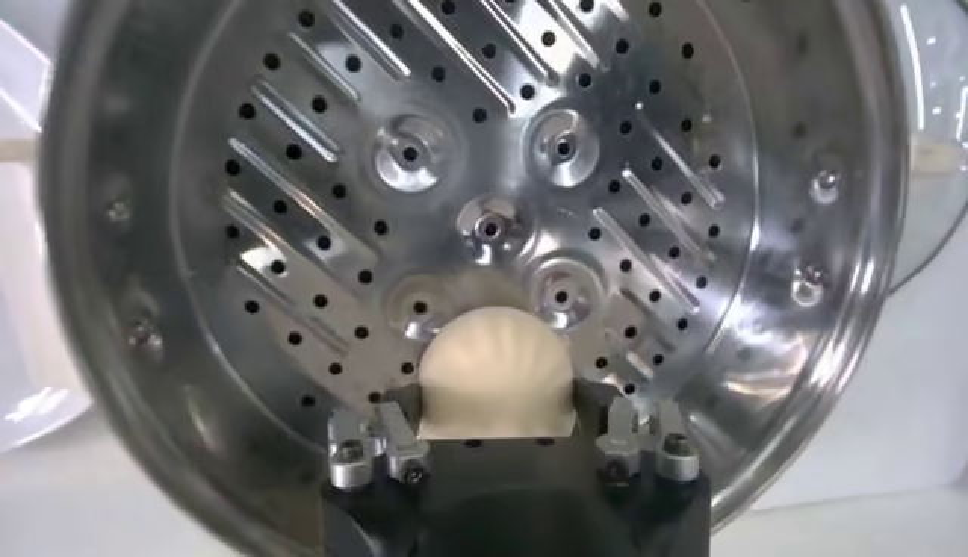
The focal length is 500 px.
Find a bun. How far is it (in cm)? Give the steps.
Location: (495, 371)
Edges: (419, 374), (572, 370)
Size in pixels = sqrt((572 - 419)**2 + (374 - 370)**2) = 153 px
Real size ~ 7.3 cm
Distance = focal length * real size / size in pixels = 500 * 7.3 / 153 = 23.9 cm
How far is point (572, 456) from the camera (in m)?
0.162
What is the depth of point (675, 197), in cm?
25.5
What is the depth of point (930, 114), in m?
0.418
